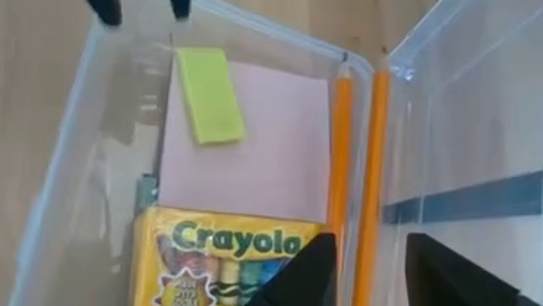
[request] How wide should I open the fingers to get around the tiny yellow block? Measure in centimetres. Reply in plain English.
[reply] The tiny yellow block has a width of 2.5 cm.
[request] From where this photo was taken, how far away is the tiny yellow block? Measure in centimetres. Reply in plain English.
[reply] From where the picture was taken, the tiny yellow block is about 22.2 cm away.
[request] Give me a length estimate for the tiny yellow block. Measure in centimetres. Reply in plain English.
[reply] End to end, the tiny yellow block spans about 4.8 cm.
